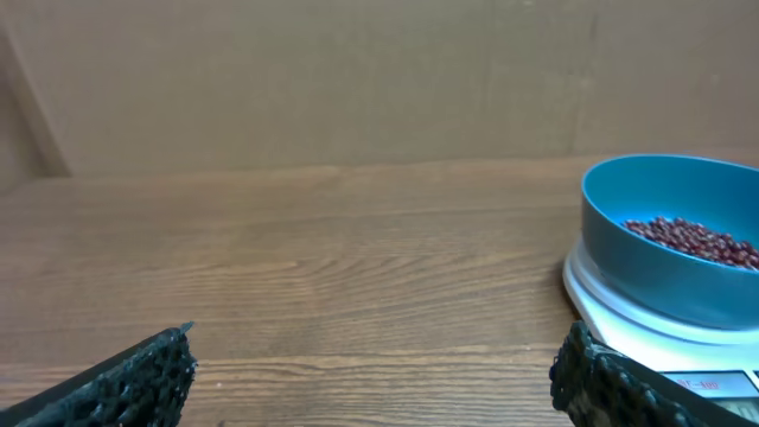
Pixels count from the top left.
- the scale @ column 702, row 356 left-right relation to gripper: right
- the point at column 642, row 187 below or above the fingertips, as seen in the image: above
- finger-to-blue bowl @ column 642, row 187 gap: 35.7 cm
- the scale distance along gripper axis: 11.6 cm
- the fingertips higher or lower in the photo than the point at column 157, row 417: higher
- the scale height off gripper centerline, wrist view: 12.4 cm down
